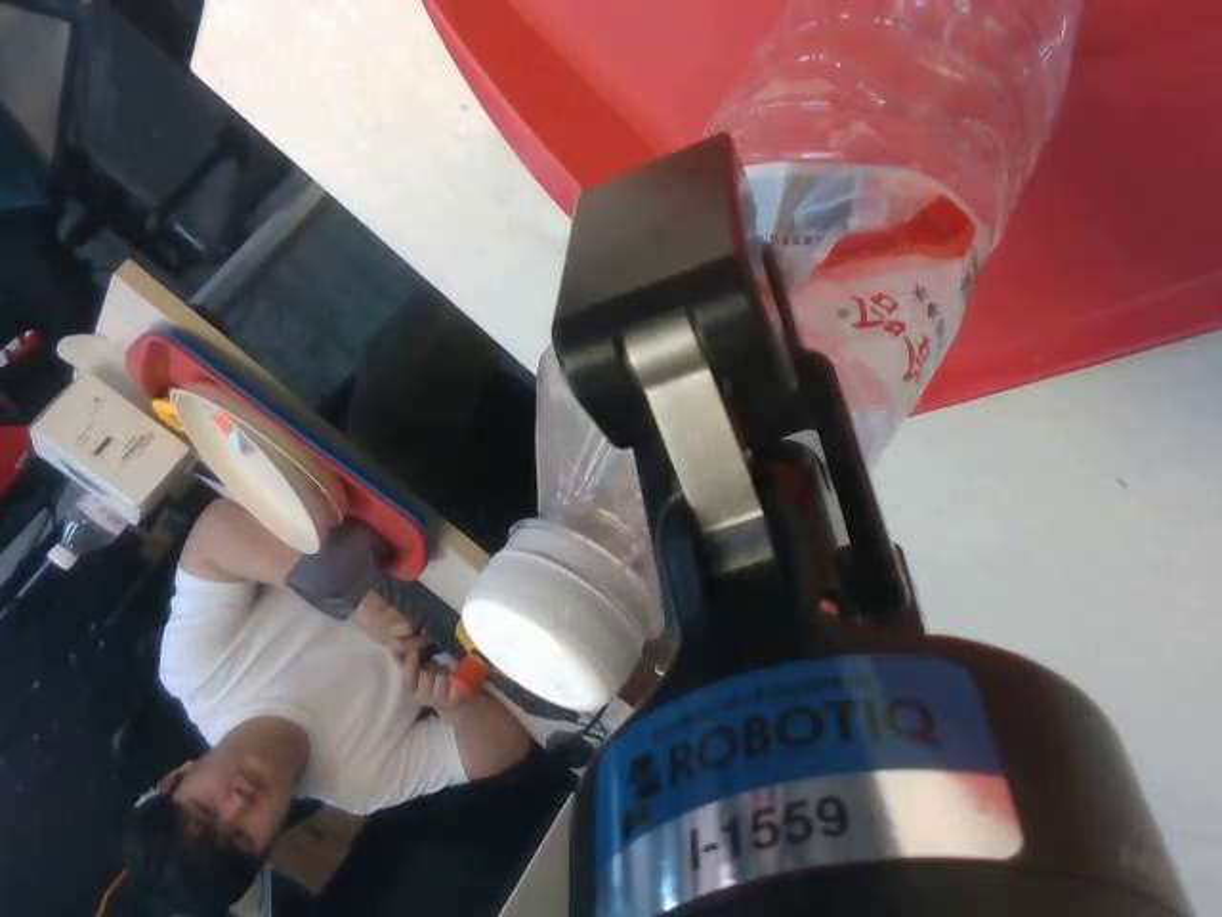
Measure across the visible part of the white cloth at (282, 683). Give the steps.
Actual size ≈ 52.9 cm
Opposite edges: (170, 620), (458, 782)
Size in the image = √((458 − 170)² + (782 − 620)²) = 330 px
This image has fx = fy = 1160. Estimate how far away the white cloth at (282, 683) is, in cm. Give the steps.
Depth = focal length × actual size / size in the image = 1160 × 52.9 / 330 = 186.0 cm
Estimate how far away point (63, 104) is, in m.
1.89
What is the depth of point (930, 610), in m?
0.62
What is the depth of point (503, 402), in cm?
175.9
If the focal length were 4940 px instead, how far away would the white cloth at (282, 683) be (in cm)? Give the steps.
Depth = focal length × actual size / size in the image = 4940 × 52.9 / 330 = 791.9 cm
